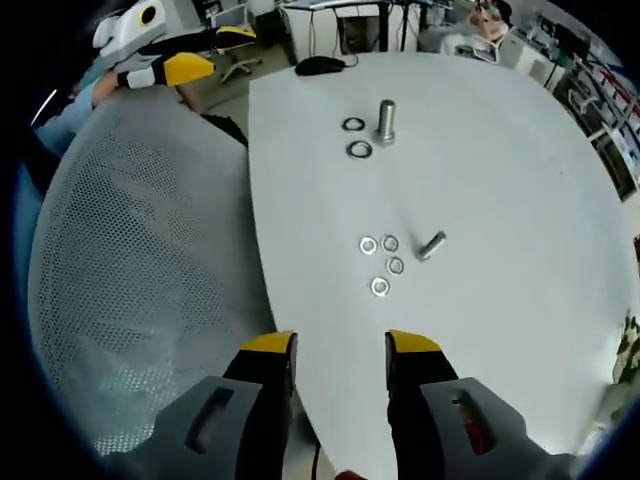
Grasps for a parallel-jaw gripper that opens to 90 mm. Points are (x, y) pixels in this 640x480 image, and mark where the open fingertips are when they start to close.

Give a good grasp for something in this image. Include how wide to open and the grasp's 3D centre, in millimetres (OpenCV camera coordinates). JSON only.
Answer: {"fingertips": [[369, 120], [402, 123]], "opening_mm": 43, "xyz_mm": [67, -149, 235]}

